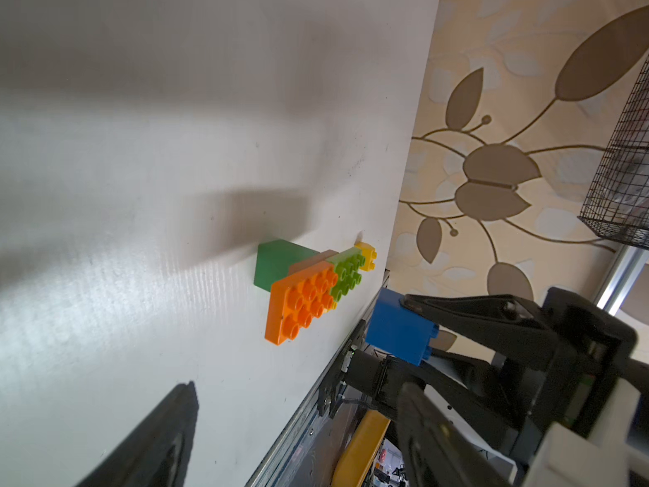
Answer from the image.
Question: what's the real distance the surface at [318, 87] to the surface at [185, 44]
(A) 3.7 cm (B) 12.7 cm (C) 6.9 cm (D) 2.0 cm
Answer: (B) 12.7 cm

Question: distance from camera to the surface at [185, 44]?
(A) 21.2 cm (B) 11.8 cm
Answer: (B) 11.8 cm

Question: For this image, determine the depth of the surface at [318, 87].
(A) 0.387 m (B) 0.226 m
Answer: (B) 0.226 m

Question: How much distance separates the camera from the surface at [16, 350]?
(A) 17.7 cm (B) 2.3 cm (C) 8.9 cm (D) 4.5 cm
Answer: (C) 8.9 cm

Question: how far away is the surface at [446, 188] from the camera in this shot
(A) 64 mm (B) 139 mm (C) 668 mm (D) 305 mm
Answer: (C) 668 mm

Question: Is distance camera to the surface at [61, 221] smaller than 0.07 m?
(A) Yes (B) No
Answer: (B) No

